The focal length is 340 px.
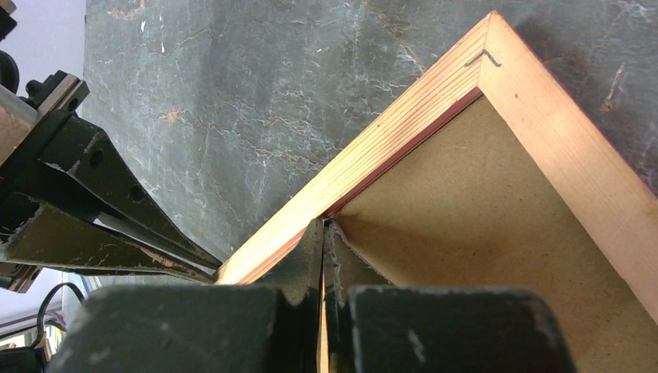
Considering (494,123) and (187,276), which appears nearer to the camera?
(494,123)

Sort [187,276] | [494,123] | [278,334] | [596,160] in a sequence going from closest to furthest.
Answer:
[278,334] < [596,160] < [494,123] < [187,276]

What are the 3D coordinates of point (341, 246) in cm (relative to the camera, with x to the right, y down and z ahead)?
(0.4, 1.9, 10.6)

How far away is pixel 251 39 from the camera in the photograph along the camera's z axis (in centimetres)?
19.7

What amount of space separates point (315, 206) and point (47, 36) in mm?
508

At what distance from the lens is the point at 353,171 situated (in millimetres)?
139

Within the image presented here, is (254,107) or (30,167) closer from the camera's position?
(30,167)

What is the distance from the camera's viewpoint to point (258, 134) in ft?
0.66

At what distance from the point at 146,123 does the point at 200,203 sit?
0.391ft

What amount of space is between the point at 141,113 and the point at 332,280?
1.035ft

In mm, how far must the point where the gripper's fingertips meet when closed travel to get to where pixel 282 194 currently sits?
51

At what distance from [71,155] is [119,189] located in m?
0.03

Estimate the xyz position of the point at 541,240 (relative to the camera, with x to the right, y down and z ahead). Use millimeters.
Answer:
(65, 16, 101)

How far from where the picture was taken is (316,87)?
0.17 meters

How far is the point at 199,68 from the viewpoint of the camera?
0.24 metres

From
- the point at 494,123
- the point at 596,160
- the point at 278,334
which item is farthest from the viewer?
the point at 494,123

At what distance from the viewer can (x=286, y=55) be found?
0.18 metres

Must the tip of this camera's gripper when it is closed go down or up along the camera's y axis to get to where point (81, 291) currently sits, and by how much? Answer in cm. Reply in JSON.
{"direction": "down", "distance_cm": 14.3}

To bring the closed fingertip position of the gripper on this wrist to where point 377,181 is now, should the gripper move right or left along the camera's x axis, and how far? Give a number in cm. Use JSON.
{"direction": "right", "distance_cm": 2.2}

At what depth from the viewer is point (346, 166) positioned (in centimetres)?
14.1

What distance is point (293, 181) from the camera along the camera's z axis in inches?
7.25

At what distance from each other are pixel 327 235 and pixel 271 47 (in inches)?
4.71

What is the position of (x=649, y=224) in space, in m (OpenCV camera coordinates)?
(0.077, 0.009, 0.080)

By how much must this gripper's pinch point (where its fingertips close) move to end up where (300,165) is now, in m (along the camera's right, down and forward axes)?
(-0.013, -0.028, 0.030)

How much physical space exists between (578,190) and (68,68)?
0.61 metres

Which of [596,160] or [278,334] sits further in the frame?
[596,160]

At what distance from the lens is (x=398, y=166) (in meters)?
0.13
